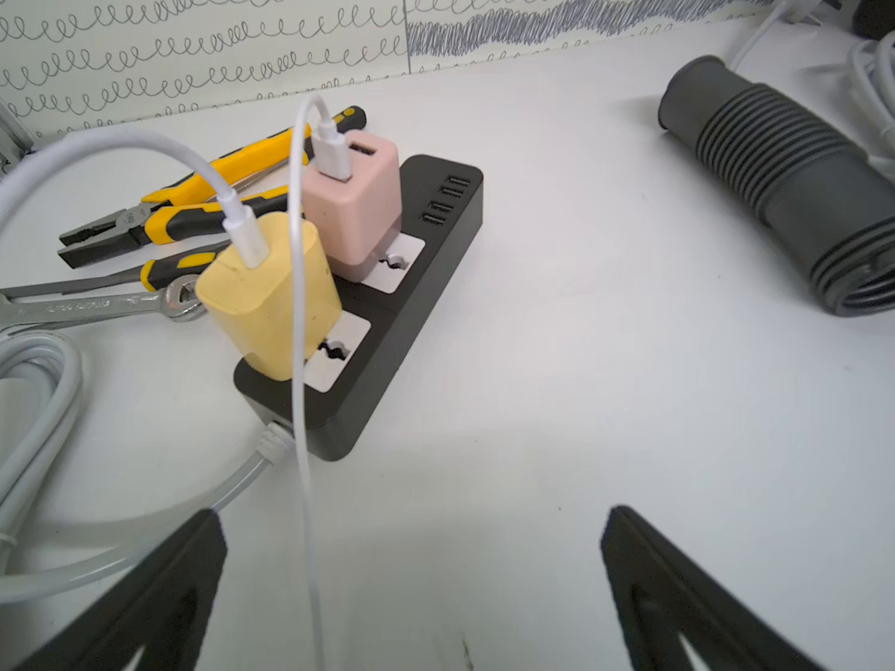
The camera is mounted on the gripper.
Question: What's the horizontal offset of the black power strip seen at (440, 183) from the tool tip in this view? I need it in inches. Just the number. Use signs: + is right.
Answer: 0.5

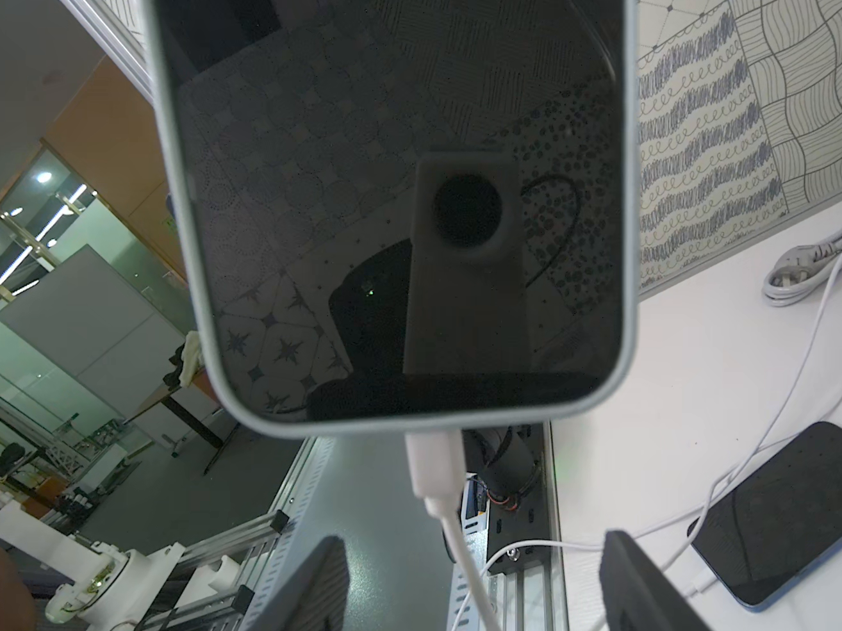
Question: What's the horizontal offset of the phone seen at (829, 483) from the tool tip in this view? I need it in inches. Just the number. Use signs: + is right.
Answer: 10.5

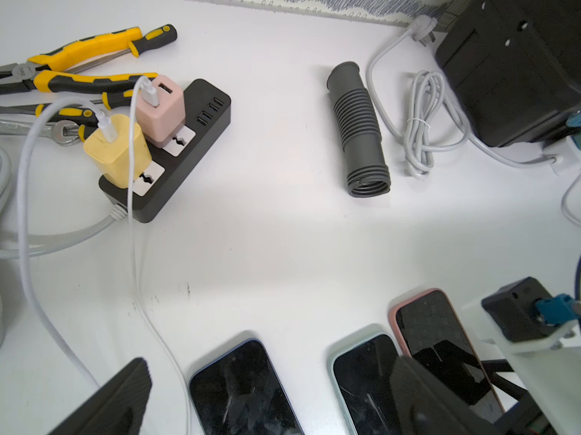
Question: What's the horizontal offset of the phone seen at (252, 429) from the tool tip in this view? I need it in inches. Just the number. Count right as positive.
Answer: -0.6

